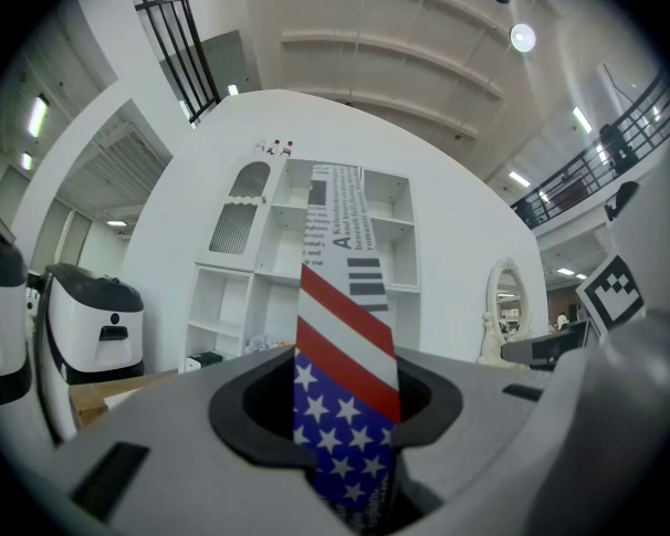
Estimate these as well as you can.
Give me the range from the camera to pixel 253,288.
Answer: Maybe 64.8 cm.
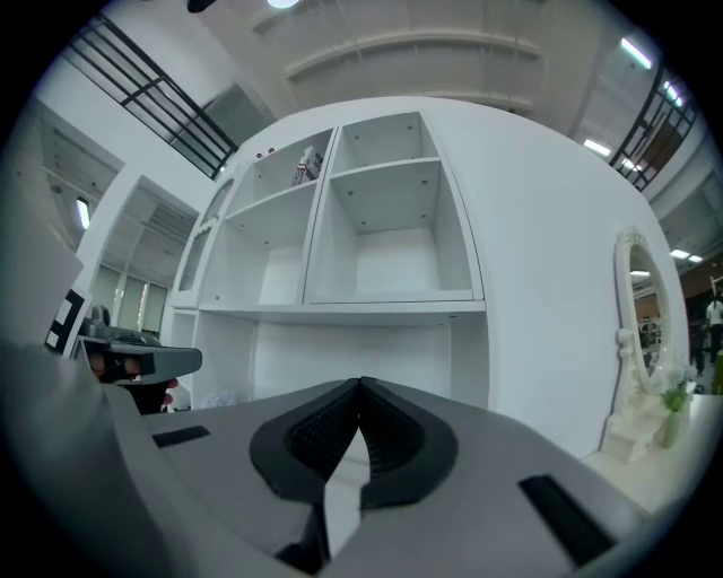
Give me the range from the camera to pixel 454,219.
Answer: Maybe 27.9 cm.
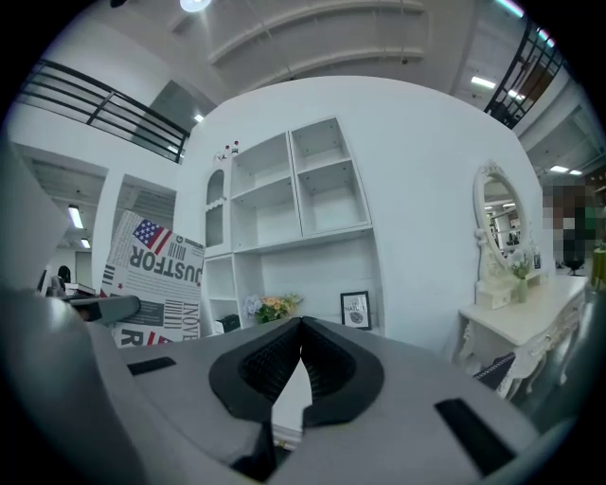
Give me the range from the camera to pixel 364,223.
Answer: Maybe 53.2 cm.
